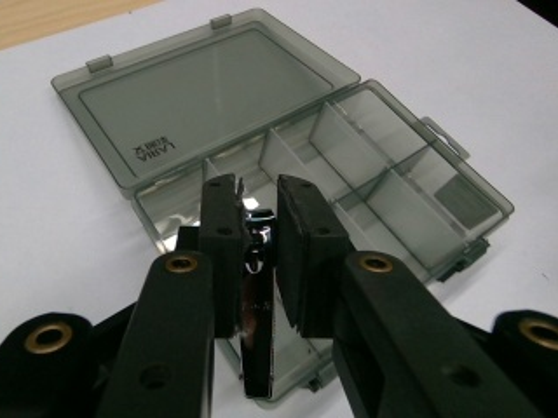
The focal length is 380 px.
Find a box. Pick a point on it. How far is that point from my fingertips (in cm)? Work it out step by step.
Where the fingertips would meet: pixel (265, 215), depth ~ 11.2 cm
Box: pixel (225, 100), depth ~ 29.8 cm
Ahead = object depth - fingertip depth = 29.8 - 11.2 = 18.6 cm
Right of the fingertips ~ -1.5 cm
Down from the fingertips ~ -8.8 cm
Distance = sqrt(ahead**2 + right**2 + down**2) = sqrt(18.6**2 + (-1.5)**2 + (-8.8)**2) = 20.6 cm
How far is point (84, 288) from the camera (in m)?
0.222
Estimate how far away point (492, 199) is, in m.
0.237
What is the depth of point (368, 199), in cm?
26.6
